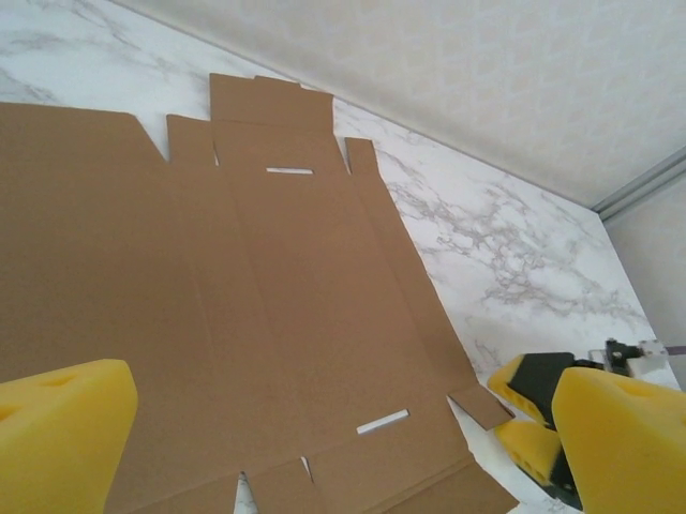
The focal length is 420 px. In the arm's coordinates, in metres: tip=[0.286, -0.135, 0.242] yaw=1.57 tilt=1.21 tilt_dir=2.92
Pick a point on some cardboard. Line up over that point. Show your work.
Cardboard: pixel (265, 300)
Where the gripper would land: (164, 492)
Offset right in the image ~ 0.046 m
Offset up in the image ~ 0.151 m
Image right, in the arm's axes = (cos(yaw), sin(yaw)) = (cos(1.57), sin(1.57)) = (0.001, 1.000)
Image up, in the arm's axes = (-sin(yaw), cos(yaw)) = (-1.000, 0.001)
Move = offset right * image right + offset up * image up = 0.046 * (0.001, 1.000) + 0.151 * (-1.000, 0.001) = (-0.151, 0.046) m
Target = tip + move = (0.286, -0.135) + (-0.151, 0.046) = (0.135, -0.089) m
Distance to move = sqrt((-0.151)**2 + 0.046**2) = 0.158 m
Lined up already (within 0.02 m)? 0.158 >= 0.02, so no
